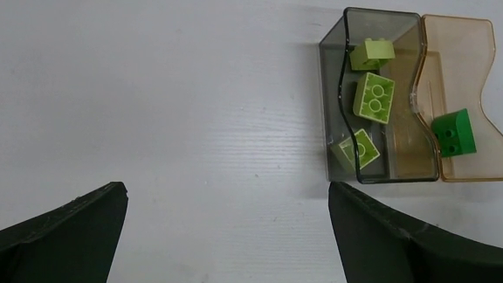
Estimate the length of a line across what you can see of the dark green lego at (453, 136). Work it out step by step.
Physical size ≈ 4.4 cm
Edge pixels: (448, 114), (458, 154)
Apparent size = sqrt((458 - 448)^2 + (154 - 114)^2) = 41 px
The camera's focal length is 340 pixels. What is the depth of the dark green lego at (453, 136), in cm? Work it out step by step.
Depth = focal length * physical size / apparent size = 340 * 4.4 / 41 = 36.5 cm
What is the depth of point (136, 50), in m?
0.33
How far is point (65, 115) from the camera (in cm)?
30.8
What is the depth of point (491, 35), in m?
0.33
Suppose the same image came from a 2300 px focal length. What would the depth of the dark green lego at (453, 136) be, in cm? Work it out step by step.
Depth = focal length * physical size / apparent size = 2300 * 4.4 / 41 = 246.8 cm
